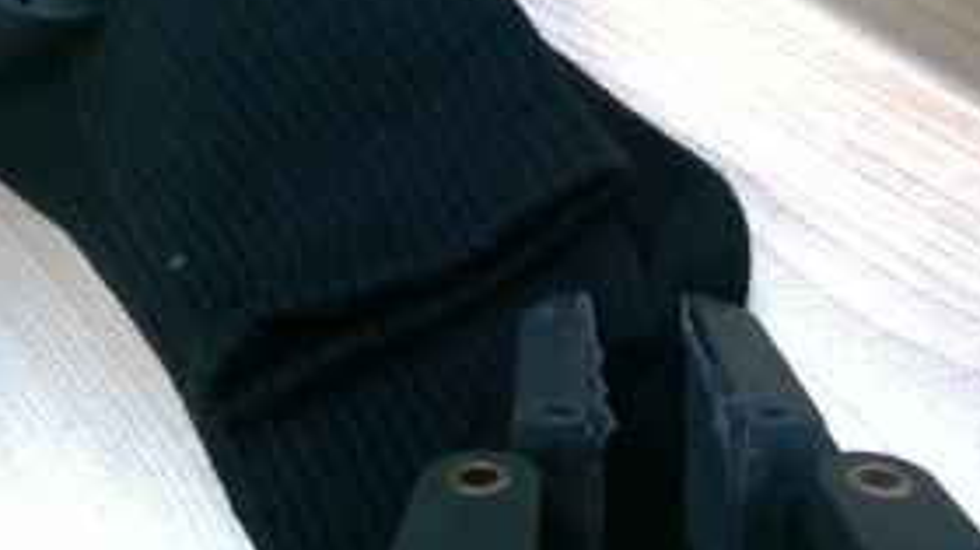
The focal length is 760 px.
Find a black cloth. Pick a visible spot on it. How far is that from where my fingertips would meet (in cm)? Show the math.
Where the fingertips would meet: pixel (625, 352), depth: about 11.2 cm
Black cloth: pixel (334, 169), depth: about 11.4 cm
Forward = object depth - fingertip depth = 11.4 - 11.2 = 0.2 cm
Right of the fingertips: about -4.4 cm
Down from the fingertips: about -2.7 cm
Total distance = sqrt(forward^2 + right^2 + down^2) = sqrt(0.2^2 + (-4.4)^2 + (-2.7)^2) = 5.2 cm
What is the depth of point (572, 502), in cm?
6.8
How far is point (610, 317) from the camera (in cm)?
10.4
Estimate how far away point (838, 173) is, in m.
0.13
